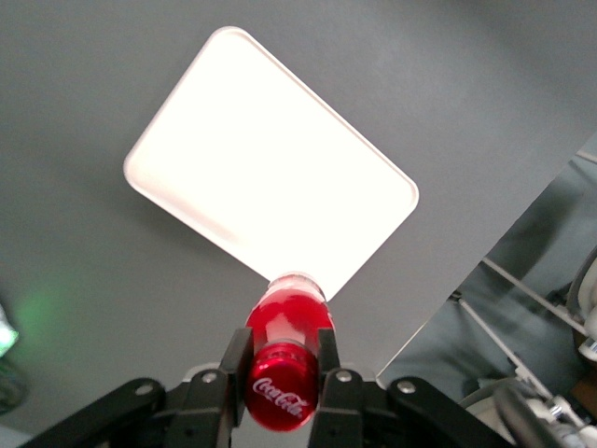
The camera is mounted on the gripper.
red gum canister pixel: No red gum canister visible.
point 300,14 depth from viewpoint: 45.3 cm.
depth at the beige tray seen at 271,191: 52.4 cm.
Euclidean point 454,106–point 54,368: 75.4 cm.
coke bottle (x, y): 287,350
